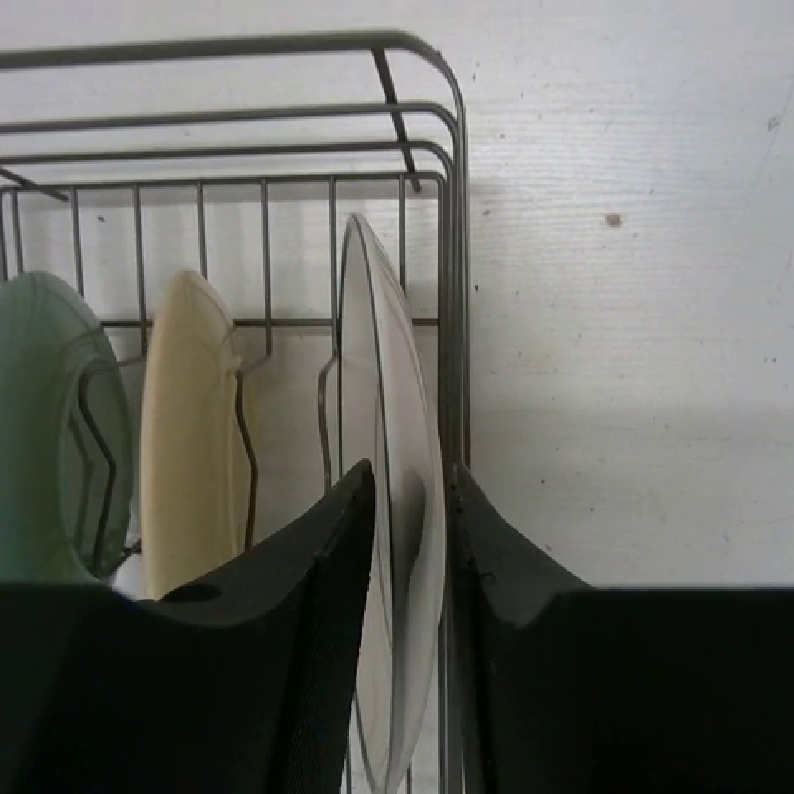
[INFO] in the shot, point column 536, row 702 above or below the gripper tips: Below.
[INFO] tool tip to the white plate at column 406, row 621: 3.6 centimeters.
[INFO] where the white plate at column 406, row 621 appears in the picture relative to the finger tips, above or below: Below.
